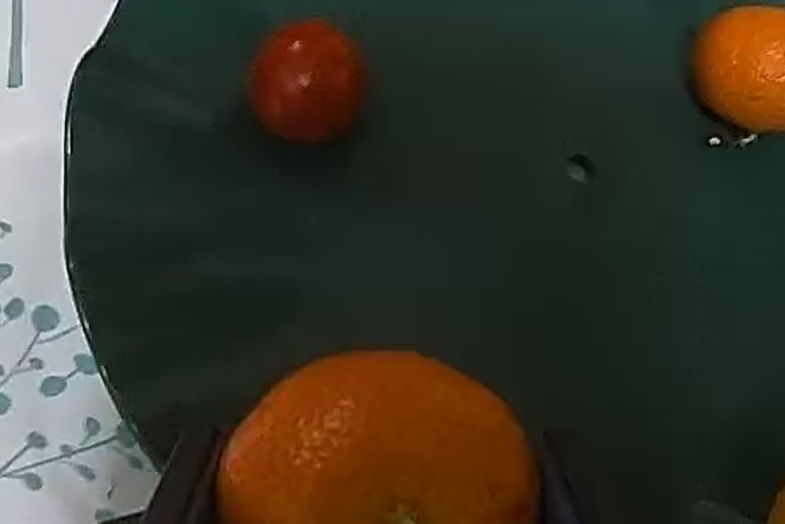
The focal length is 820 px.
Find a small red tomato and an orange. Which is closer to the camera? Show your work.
Small red tomato: pixel (303, 79), depth ≈ 17.8 cm
Orange: pixel (376, 487), depth ≈ 9.4 cm
Depths: 9.4 < 17.8
Answer: orange
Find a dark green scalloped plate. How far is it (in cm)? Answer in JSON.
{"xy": [531, 212], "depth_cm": 19.2}
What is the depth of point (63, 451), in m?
0.162
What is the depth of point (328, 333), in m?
0.175
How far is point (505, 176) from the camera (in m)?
0.196
